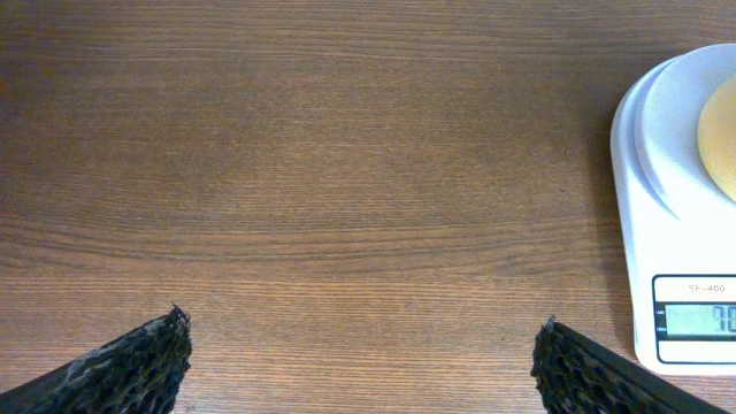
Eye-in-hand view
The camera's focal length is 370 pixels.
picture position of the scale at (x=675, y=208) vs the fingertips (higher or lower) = Higher
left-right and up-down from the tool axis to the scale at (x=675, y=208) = Right: 199 millimeters, then down: 34 millimeters
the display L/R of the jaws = Right
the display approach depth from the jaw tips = 109 millimeters
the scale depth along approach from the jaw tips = 144 millimeters
